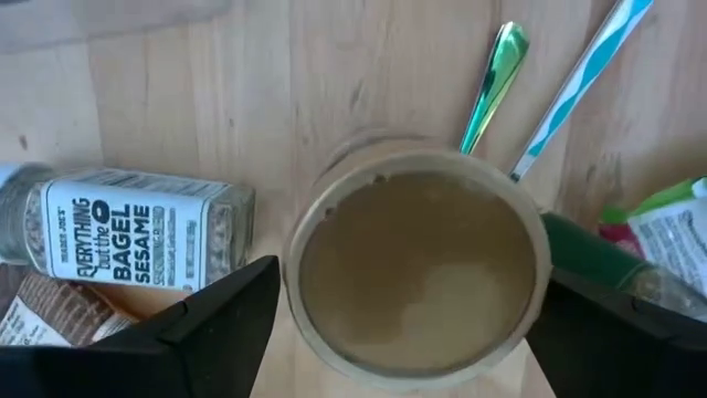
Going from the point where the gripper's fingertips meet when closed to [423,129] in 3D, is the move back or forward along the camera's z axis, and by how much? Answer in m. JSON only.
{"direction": "forward", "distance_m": 0.064}

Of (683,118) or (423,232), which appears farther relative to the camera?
(683,118)

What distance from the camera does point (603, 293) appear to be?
7.5 centimetres

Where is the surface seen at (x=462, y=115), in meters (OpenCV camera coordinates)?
(0.051, -0.042, 0.173)

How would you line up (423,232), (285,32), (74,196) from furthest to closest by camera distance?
(285,32) → (74,196) → (423,232)

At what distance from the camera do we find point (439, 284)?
0.253ft

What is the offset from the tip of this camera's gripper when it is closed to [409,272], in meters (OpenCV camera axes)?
(0.001, -0.004, -0.033)

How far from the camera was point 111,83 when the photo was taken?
0.164 meters

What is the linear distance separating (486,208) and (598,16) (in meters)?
0.149

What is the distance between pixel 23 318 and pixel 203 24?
16.8cm

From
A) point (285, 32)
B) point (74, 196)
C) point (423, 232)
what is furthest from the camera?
point (285, 32)

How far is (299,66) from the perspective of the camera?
0.541ft

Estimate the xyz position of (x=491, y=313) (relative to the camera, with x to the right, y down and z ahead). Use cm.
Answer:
(3.0, 2.4, 7.9)

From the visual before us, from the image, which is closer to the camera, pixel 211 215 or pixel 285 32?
pixel 211 215

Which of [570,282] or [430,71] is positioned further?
[430,71]

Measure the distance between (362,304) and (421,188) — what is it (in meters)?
0.028

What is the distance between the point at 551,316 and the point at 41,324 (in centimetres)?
22.0

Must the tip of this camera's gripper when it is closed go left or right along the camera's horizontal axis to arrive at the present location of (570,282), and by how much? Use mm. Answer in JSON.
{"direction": "right", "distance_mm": 39}

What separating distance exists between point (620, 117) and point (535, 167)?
0.047 m

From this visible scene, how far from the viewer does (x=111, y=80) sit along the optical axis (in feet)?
0.537

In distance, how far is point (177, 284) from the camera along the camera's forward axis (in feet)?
0.473

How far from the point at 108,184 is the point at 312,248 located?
0.113 metres

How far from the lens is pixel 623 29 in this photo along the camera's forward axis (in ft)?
0.515

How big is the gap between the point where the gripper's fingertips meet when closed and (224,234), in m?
0.071

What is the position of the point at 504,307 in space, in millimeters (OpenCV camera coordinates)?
(33, 23, 79)

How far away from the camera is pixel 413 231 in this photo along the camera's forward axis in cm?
7.4

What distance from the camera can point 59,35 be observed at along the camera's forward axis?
0.158 meters
